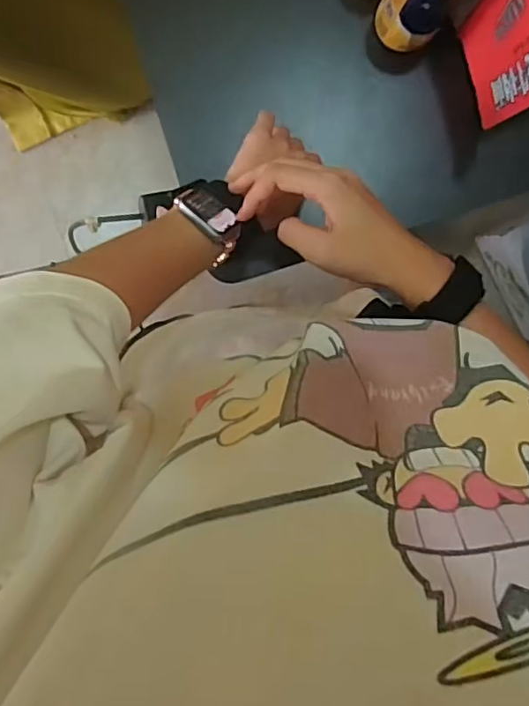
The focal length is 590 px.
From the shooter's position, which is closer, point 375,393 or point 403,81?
point 375,393

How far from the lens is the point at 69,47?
933 millimetres

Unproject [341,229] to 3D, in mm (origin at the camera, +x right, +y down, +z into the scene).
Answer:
(50, -84, 385)

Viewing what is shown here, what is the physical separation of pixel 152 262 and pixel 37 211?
1119mm

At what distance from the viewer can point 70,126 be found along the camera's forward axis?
1303 mm

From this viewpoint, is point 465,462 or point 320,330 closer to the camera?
point 465,462

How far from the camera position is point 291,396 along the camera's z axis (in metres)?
0.27

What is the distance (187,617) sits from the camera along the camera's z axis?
0.641ft

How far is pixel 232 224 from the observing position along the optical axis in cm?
41.9

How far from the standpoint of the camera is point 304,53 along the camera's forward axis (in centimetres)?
62.5

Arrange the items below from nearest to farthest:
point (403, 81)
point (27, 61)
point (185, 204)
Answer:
1. point (185, 204)
2. point (403, 81)
3. point (27, 61)

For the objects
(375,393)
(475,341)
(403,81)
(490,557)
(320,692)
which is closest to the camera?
(320,692)

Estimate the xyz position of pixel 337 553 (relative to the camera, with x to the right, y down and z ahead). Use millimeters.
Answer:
(26, 71, 225)

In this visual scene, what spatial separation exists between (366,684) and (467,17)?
59.2 centimetres

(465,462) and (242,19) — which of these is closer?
(465,462)

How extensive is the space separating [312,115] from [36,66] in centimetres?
59.8

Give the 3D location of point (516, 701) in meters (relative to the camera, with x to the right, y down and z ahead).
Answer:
(0.075, 0.103, 0.194)

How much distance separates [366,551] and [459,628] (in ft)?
0.12

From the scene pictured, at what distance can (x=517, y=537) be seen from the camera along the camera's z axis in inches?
9.13

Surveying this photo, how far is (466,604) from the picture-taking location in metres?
0.22

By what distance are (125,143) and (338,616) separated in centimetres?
126.9

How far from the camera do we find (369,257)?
388 mm

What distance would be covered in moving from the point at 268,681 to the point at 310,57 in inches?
24.11
